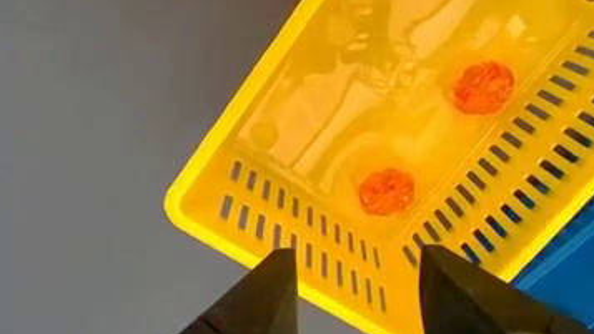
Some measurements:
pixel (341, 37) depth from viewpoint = 20.5 cm
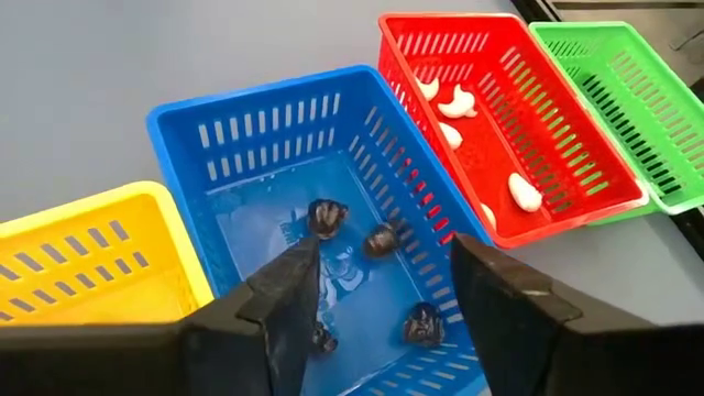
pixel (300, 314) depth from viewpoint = 8.1 cm
